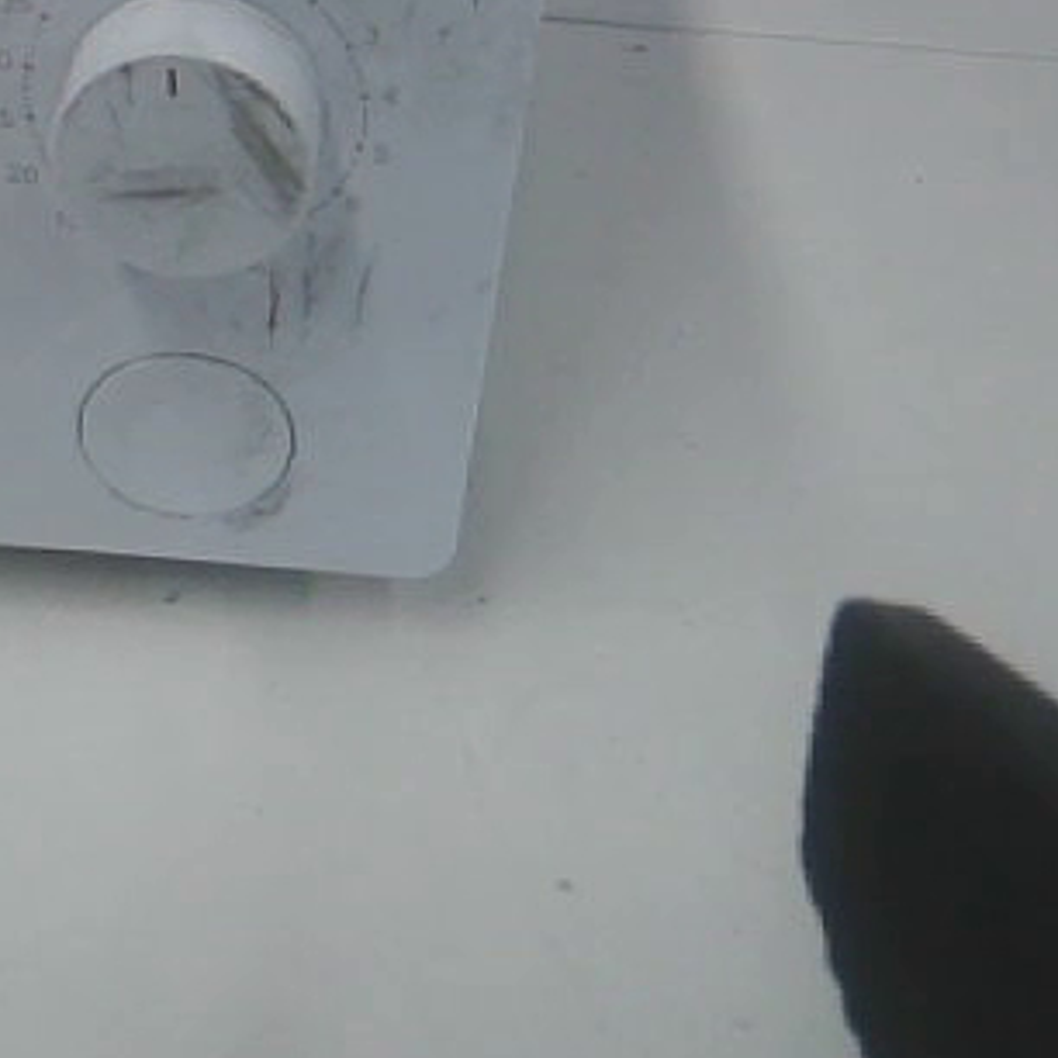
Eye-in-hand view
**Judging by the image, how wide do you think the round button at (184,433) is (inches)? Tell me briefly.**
The round button at (184,433) has a width of 1.4 inches.

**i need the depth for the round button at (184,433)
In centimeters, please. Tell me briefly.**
The camera is separated from the round button at (184,433) by 28.3 centimeters.

